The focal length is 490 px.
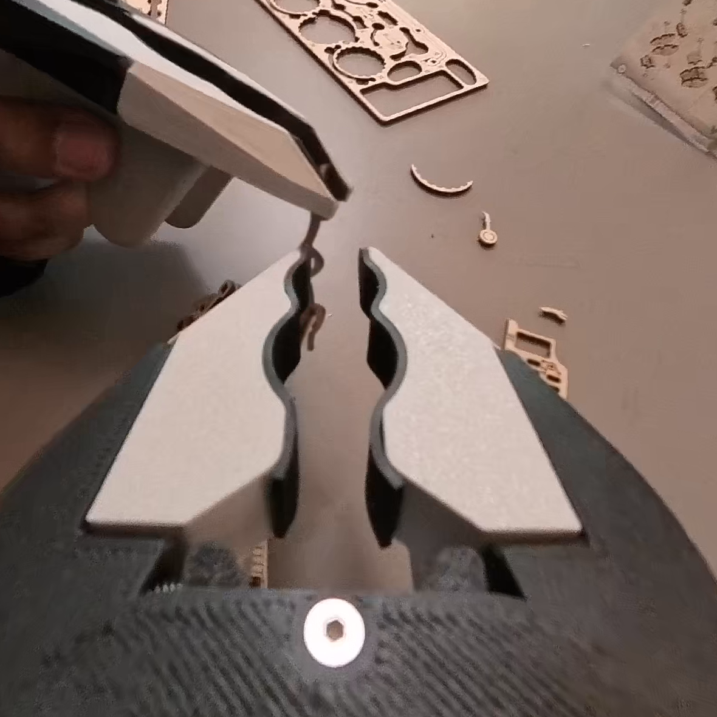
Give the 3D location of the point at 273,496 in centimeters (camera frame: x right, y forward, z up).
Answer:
(-1.3, 7.3, -1.9)

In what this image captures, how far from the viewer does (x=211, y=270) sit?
0.719 feet

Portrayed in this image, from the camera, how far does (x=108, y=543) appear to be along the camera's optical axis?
0.211 feet

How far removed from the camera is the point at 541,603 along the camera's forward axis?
6.1cm

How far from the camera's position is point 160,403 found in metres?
0.08

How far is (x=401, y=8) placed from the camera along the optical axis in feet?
1.11

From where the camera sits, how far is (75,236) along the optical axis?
0.598 ft

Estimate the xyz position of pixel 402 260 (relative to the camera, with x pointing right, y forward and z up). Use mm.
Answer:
(21, 236, 50)

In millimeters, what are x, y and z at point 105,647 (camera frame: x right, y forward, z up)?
(-25, 52, -28)

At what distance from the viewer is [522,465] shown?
0.08 metres

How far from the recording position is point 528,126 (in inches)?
11.58

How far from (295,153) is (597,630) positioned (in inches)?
4.87

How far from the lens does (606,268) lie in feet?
0.83
